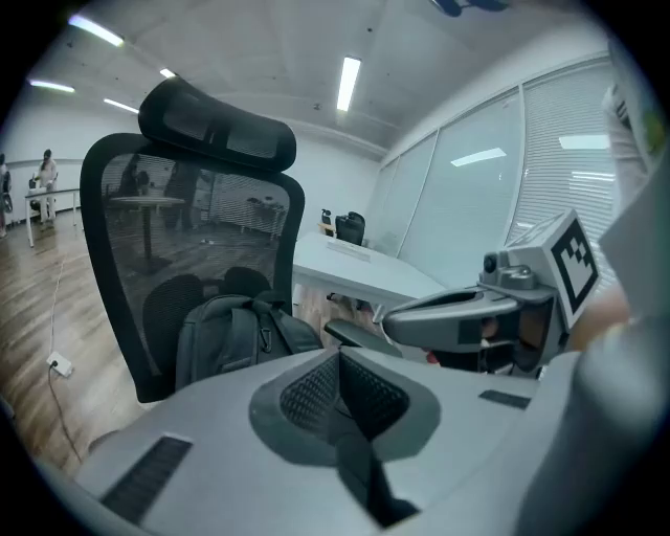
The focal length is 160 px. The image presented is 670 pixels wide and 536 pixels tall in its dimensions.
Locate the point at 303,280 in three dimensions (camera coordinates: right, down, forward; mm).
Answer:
(-102, 39, 500)

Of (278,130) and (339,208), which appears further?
(339,208)

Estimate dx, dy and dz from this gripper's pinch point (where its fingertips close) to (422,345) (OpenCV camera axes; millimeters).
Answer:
(58, 6, -7)

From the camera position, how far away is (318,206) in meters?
3.550

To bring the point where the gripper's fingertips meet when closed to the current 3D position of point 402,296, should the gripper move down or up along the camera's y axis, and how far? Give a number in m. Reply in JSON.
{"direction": "down", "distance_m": 0.051}

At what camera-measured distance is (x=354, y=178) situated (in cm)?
333.8

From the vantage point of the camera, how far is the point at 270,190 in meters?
0.390

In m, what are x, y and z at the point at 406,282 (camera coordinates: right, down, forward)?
(0.348, 0.070, 0.724)

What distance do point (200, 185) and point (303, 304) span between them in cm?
146.7

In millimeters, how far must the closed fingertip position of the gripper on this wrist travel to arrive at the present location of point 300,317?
1381

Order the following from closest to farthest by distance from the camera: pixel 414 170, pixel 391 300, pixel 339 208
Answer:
1. pixel 391 300
2. pixel 414 170
3. pixel 339 208

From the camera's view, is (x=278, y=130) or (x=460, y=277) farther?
(x=460, y=277)

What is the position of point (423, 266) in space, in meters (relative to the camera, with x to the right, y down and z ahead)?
(0.755, -0.012, 1.242)

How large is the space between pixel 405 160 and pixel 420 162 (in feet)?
1.842

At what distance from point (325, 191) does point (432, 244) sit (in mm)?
2943

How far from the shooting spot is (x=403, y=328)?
113 mm

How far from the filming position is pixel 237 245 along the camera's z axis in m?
0.347

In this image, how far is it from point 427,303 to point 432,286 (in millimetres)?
859

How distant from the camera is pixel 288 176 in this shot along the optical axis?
0.413m

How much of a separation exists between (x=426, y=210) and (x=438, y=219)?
0.761 ft

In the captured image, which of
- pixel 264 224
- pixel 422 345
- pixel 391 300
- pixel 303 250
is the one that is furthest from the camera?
pixel 303 250

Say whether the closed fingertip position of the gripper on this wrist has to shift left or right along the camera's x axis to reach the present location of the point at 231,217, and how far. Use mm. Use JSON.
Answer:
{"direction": "left", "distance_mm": 249}

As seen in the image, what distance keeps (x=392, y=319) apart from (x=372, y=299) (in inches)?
16.97

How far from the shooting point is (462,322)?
0.086 meters

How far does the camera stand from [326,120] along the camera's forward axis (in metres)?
2.607

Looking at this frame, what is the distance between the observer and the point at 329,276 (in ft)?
1.626

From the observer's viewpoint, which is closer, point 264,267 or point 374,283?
point 264,267
